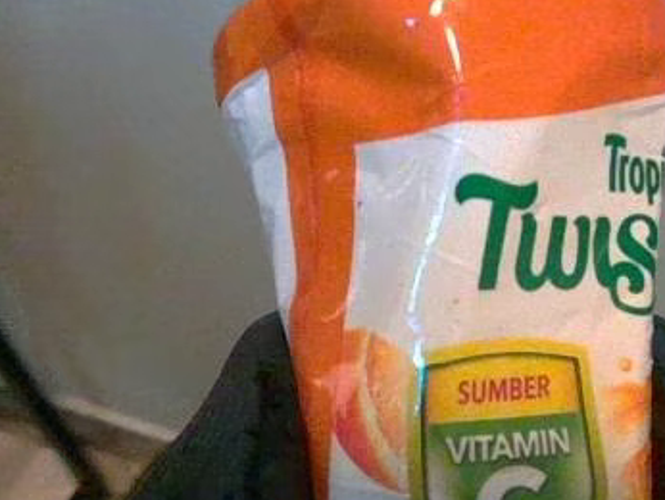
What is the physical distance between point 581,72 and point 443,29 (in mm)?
13

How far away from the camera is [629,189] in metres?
0.071

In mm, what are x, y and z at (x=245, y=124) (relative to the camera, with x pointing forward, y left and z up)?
(78, 8, 12)

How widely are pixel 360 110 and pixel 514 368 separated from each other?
1.04 inches

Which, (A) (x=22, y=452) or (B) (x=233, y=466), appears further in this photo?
(A) (x=22, y=452)

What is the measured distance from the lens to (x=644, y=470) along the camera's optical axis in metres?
0.069

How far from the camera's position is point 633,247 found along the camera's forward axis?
0.231 ft

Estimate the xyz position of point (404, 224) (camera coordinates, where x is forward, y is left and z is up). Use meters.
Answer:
(0.069, -0.006, 0.002)

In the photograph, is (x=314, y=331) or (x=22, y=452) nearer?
(x=314, y=331)

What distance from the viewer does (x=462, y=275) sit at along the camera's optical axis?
6.7 centimetres

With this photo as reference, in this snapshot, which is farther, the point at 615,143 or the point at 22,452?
the point at 22,452

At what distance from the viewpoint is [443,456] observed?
0.219ft

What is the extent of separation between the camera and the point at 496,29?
6.8cm

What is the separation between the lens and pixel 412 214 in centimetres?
6.9

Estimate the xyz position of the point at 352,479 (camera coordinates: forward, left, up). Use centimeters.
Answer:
(6.9, -0.2, -2.0)

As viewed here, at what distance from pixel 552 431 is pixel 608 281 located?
0.014m

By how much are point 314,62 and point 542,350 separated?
1.30 inches

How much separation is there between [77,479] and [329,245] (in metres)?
0.847

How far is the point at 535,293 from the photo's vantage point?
6.7 cm

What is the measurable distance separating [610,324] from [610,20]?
2.7 cm

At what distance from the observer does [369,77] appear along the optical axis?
0.233ft
